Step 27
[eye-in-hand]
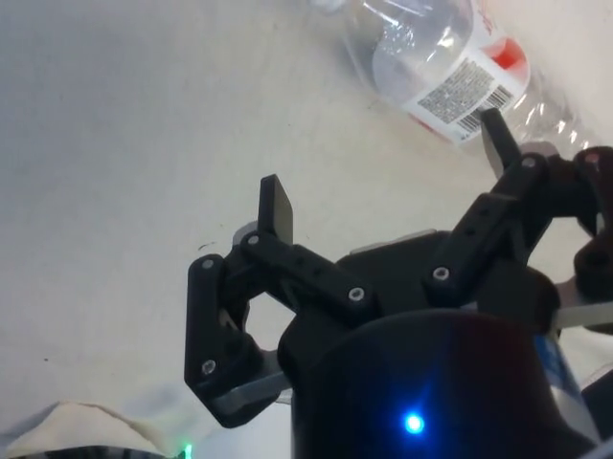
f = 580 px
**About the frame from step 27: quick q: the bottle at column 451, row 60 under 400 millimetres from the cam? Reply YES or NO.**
YES

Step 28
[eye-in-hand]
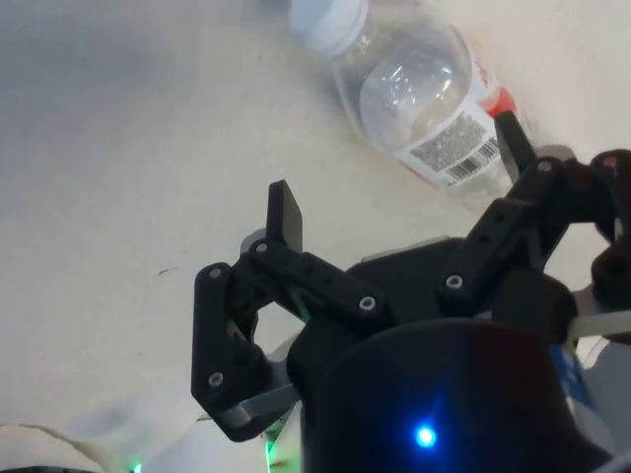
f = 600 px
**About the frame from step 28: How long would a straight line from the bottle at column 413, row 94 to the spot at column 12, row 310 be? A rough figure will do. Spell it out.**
three hundred thirty millimetres

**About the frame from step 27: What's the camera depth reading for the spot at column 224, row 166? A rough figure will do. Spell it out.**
three hundred ninety millimetres

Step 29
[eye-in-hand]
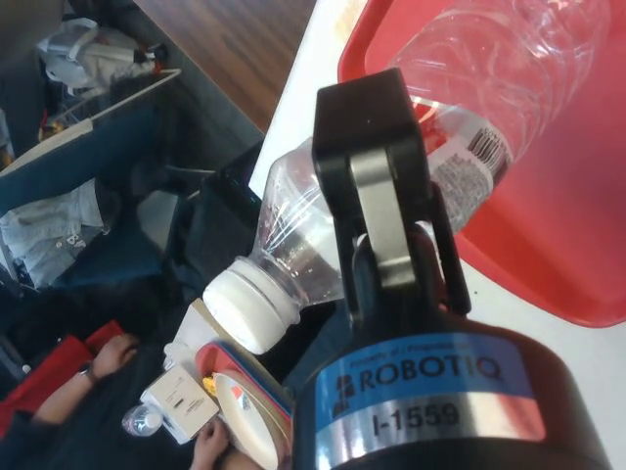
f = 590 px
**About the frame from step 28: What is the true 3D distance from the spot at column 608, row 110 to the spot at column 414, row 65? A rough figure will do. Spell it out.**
one hundred ninety millimetres

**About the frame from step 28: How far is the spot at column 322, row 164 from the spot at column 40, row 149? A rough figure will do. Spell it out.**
one hundred sixty millimetres

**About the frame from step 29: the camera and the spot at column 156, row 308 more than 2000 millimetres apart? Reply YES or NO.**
YES

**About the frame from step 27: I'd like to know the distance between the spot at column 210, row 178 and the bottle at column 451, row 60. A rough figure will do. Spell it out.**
one hundred eighty-four millimetres

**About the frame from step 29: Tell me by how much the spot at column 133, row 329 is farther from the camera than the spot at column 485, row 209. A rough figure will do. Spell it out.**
one thousand nine hundred ninety-four millimetres

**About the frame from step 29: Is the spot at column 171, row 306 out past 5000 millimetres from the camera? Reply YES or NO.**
NO

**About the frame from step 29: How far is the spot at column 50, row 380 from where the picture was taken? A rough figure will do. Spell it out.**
two thousand one hundred fifteen millimetres

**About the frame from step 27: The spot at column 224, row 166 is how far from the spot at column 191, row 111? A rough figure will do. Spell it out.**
fifty millimetres

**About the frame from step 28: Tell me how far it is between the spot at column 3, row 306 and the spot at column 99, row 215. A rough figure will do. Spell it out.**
one hundred nineteen millimetres

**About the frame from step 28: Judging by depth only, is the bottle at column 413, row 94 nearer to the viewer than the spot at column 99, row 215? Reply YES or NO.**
YES

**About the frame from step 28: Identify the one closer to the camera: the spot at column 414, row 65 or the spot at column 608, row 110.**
the spot at column 414, row 65

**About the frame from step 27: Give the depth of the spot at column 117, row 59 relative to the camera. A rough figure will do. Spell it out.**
three hundred nineteen millimetres

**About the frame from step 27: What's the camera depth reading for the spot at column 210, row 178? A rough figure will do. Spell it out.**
three hundred ninety-five millimetres

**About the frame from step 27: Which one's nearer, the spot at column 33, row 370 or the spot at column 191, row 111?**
the spot at column 191, row 111

